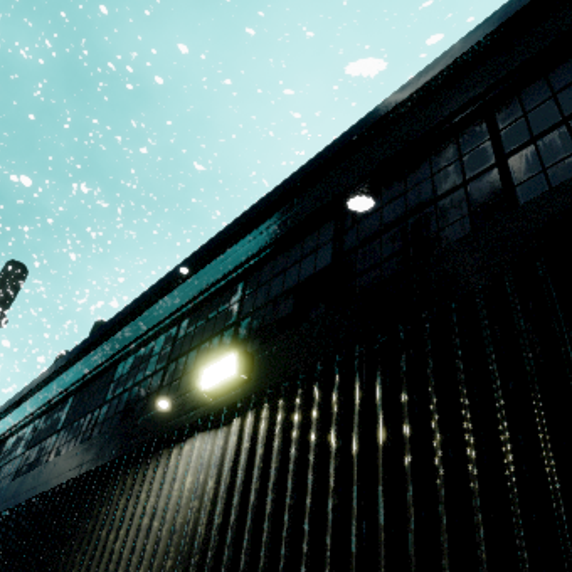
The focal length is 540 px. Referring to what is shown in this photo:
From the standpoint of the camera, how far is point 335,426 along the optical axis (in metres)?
3.30

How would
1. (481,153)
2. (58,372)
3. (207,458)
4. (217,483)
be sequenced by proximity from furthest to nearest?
(58,372) > (481,153) > (207,458) > (217,483)

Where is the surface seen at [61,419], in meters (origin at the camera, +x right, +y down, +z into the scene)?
(-3.46, 2.06, 7.69)

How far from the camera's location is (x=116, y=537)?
4.23 metres

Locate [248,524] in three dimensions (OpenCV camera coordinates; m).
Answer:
(-0.25, 1.53, 3.27)

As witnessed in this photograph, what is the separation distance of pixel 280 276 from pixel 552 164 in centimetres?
248

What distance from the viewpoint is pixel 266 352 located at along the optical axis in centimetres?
441

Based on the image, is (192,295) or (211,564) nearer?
(211,564)

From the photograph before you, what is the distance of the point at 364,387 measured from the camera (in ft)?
11.0

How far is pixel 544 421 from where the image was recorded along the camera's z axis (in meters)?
2.45

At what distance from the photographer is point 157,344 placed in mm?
6706

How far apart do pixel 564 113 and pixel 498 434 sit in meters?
2.42

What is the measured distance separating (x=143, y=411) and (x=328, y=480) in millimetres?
2932

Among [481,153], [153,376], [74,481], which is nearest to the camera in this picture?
[481,153]

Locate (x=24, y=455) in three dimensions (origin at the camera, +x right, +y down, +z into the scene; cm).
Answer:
(-426, 275, 799)

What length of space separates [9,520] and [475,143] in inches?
265

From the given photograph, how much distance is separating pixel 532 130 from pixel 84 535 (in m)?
4.93

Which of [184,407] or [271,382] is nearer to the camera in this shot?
[271,382]

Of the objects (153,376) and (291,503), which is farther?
(153,376)

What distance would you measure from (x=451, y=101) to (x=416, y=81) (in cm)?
51

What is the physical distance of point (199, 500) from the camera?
377cm

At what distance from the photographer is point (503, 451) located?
2.48m

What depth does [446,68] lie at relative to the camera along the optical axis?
502cm
